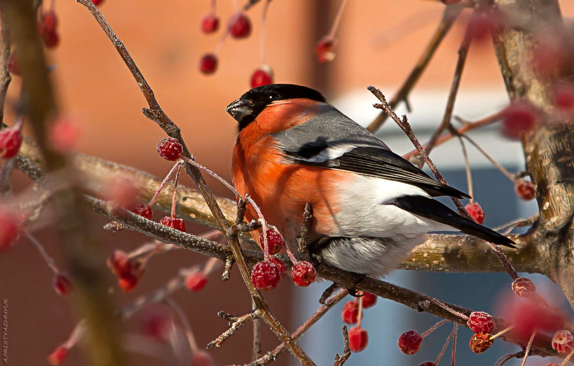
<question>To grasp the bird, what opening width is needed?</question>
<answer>~62 mm</answer>
